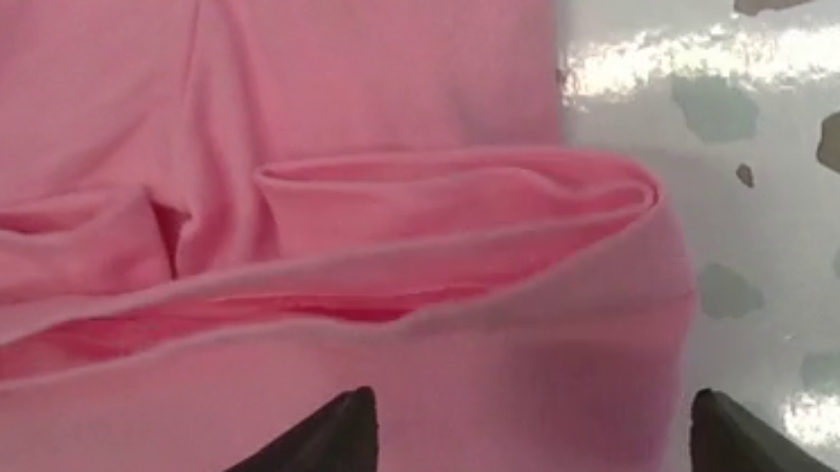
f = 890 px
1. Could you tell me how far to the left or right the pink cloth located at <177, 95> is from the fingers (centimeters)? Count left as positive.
+7.8
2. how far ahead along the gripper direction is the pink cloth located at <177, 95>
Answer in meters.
0.077
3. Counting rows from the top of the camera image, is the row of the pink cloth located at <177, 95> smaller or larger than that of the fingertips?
smaller
